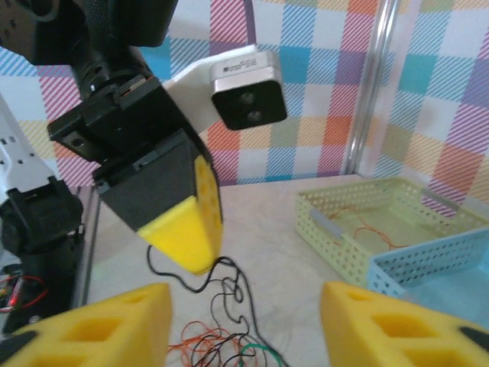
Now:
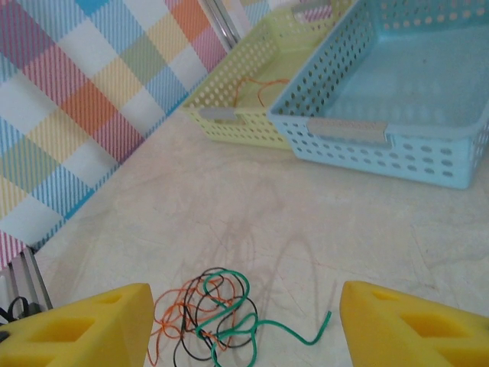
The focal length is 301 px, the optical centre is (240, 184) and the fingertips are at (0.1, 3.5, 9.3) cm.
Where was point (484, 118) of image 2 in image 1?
out of view
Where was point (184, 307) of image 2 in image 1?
[215, 349]
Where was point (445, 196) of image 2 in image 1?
out of view
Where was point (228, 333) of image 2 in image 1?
out of view
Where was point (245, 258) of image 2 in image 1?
[276, 348]
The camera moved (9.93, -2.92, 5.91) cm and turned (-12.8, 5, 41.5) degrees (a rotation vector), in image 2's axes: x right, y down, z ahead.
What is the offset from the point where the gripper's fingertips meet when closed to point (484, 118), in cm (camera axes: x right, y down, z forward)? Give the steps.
Same point in image 1: out of view, so can't triangulate
Depth by eye ≈ 21.4 cm
Right of the camera ≈ 17.5 cm
Down from the camera ≈ -4.8 cm
From the fingertips = (right, down, depth) − fingertips = (17.5, -4.8, 21.4) − (0.1, 3.5, 9.3) = (17.4, -8.3, 12.1) cm
Would the fingertips close on that exact spot? no
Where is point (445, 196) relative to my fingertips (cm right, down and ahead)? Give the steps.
Same point in image 1: out of view, so can't triangulate
Depth by eye ≈ 27.6 cm
Right of the camera ≈ 19.0 cm
Down from the camera ≈ 1.1 cm
From the fingertips = (right, down, depth) − fingertips = (19.0, 1.1, 27.6) − (0.1, 3.5, 9.3) = (18.9, -2.4, 18.3) cm
Would the fingertips close on that exact spot? no
